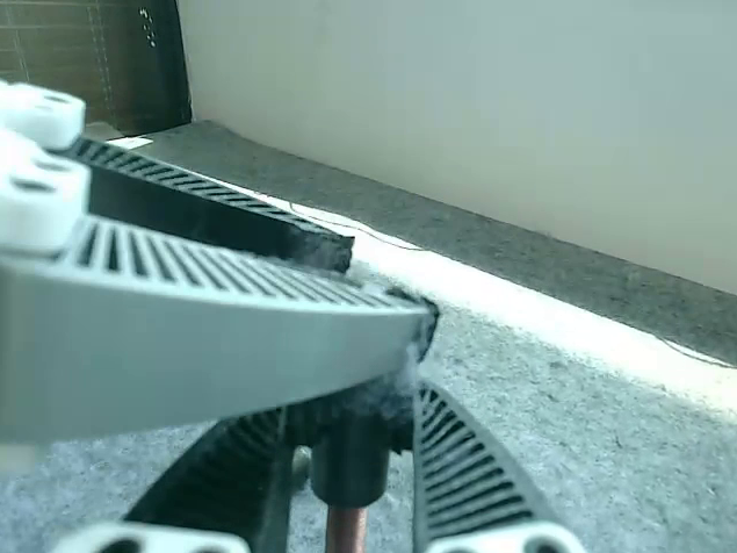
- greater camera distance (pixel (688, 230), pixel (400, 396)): Pixel (688, 230).
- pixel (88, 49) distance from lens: 651 mm.
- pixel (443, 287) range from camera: 407 mm.
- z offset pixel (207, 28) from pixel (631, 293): 266 mm.
